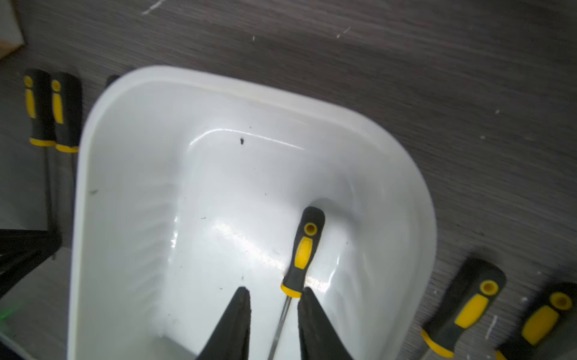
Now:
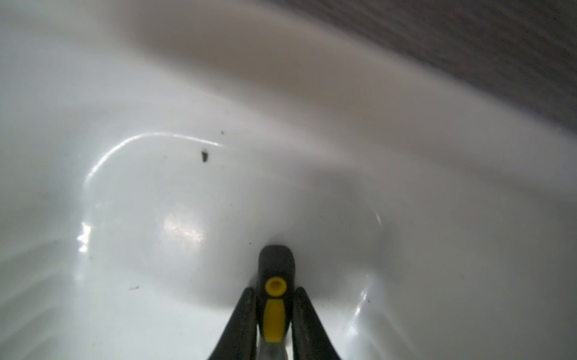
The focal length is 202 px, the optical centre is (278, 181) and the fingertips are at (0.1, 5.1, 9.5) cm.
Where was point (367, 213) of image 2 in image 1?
[340, 179]
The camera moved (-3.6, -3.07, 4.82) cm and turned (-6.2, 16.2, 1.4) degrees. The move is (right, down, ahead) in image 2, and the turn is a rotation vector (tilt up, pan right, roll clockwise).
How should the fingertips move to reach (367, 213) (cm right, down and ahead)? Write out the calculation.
Same point in image 1: (340, 179)
Lens distortion: small
Corrected for the turn = (340, 179) rotated by (6.2, -16.2, -1.4) degrees = (281, 157)
Parallax in x = 281 - 367 = -86 px
Pixels from centre = 281 - 278 = 3 px
Depth = (focal length * move right - pixels from centre * move ahead) / parallax = (202 * (-3.6) - 3 * 4.82) / (-86) = (-727.2 - 14.46) / (-86) = -741.66 / (-86) = 8.6 cm
Right of the camera = (x - centre x) * depth / focal length = (367 - 278) * 8.6 / 202 = 3.8 cm
Down from the camera = (y - centre y) * depth / focal length = (213 - 181) * 8.6 / 202 = 1.4 cm
From the fingertips = (right, down, depth) - fingertips = (3.8, 1.4, 8.6) - (0.1, 5.1, 9.5) = (3.7, -3.7, -0.9) cm
Would the fingertips close on that exact spot? no
